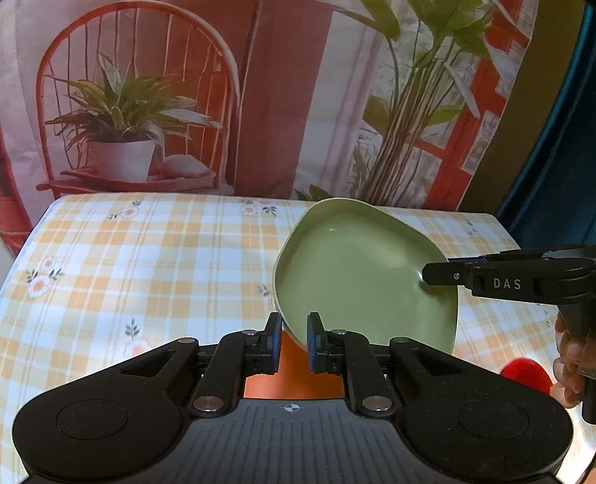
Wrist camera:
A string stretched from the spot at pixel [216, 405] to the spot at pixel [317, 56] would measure 0.457 metres.
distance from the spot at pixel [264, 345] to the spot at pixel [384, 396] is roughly 0.053 metres
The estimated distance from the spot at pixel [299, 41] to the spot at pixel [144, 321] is 0.430 metres.
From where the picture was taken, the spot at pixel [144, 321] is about 0.265 metres away.
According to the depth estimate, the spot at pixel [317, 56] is 0.374 metres from the camera.
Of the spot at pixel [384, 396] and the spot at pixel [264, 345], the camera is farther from the spot at pixel [264, 345].
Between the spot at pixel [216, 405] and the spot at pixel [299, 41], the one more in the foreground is the spot at pixel [216, 405].
